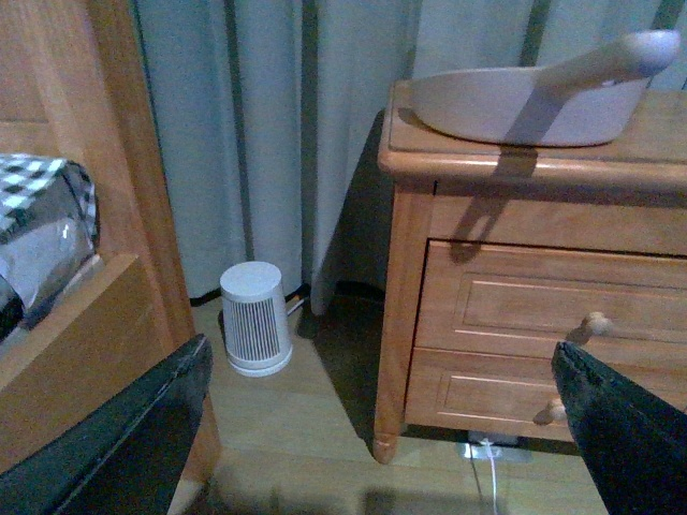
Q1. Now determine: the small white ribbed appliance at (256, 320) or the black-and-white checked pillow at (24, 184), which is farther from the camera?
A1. the small white ribbed appliance

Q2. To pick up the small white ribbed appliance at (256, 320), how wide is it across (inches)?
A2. approx. 5 inches

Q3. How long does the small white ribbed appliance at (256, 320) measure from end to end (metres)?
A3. approx. 0.22 metres

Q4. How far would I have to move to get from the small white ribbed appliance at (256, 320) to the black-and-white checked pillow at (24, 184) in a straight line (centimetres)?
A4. approx. 49 centimetres

